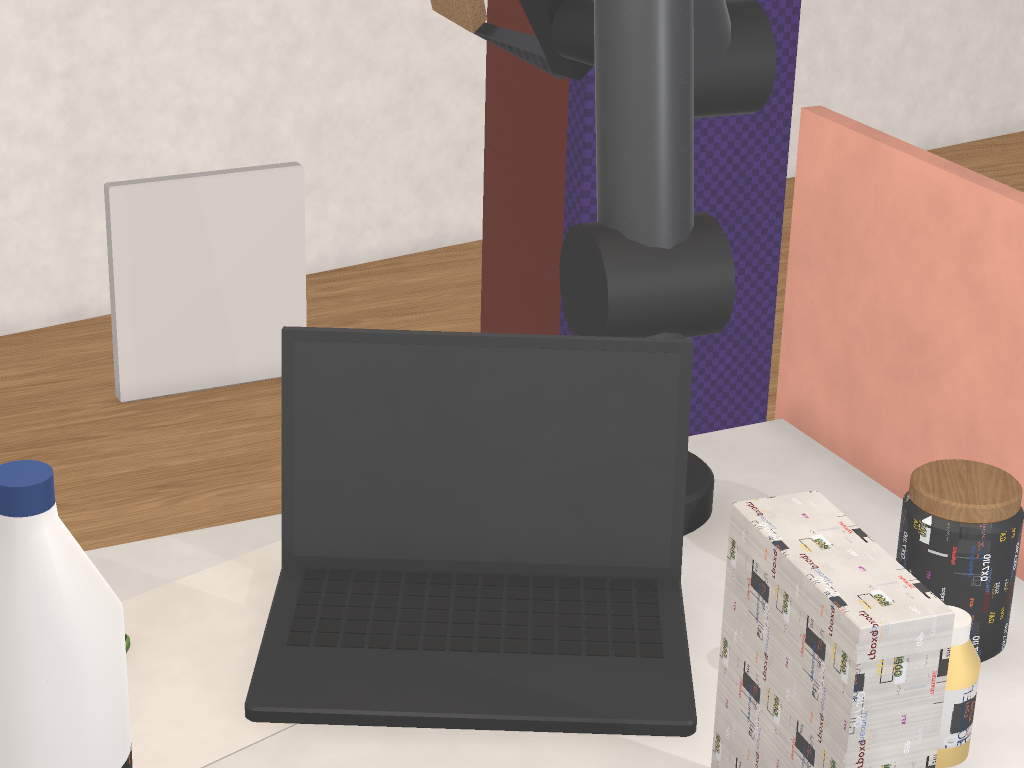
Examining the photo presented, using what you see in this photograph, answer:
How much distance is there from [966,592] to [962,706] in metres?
0.12

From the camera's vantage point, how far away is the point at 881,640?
1029 mm

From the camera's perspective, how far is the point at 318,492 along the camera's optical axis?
1.47 metres

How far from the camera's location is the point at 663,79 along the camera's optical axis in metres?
1.47

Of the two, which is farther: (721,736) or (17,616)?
(721,736)

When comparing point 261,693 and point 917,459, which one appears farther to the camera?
point 917,459

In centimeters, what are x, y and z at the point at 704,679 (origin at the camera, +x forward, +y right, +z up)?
(137.9, 13.4, -20.6)

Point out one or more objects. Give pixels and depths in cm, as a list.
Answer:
- jar (965, 542): 136.0 cm

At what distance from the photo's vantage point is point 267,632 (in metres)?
1.40

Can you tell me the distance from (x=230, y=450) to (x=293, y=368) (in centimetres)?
235.4

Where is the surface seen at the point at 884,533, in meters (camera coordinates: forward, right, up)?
(1.592, 0.299, -0.120)

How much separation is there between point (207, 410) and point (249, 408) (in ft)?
0.27

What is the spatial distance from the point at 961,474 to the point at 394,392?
412 mm

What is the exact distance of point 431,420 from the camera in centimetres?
145.8

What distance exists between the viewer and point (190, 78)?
14.206 ft

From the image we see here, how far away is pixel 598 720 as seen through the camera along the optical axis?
4.282 ft

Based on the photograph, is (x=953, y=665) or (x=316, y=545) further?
(x=316, y=545)

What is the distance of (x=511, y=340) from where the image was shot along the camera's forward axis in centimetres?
144.3
